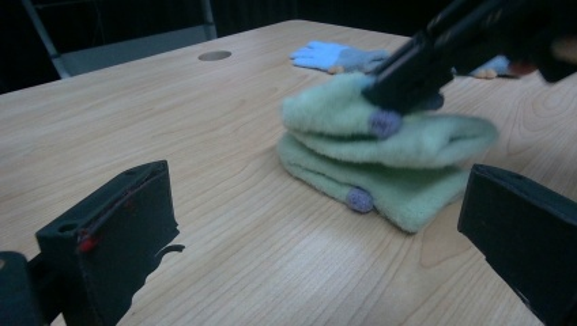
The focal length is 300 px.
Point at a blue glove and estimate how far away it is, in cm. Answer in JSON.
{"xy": [334, 57], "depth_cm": 37.1}
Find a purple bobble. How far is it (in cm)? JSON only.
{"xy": [359, 200], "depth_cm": 16.9}
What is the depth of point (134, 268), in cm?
7.1
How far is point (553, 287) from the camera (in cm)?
6.5
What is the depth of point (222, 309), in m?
0.132
